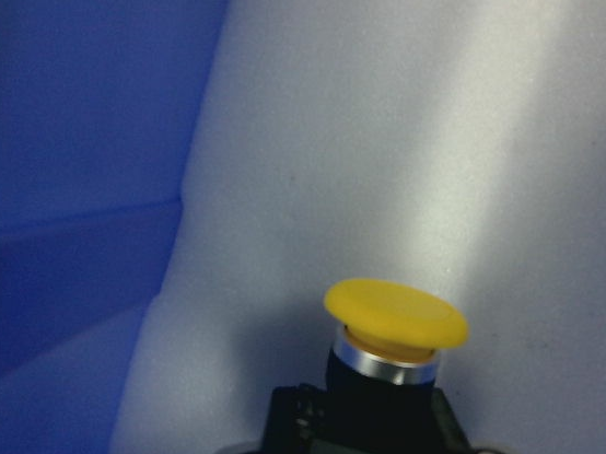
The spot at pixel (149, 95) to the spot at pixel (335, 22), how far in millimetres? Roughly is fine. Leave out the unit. 65
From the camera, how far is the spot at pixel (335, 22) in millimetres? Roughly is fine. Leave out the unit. 159
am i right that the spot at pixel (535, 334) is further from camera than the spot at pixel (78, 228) yep
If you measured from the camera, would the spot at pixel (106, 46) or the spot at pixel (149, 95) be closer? spot at pixel (106, 46)
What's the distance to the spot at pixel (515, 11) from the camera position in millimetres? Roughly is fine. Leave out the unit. 153
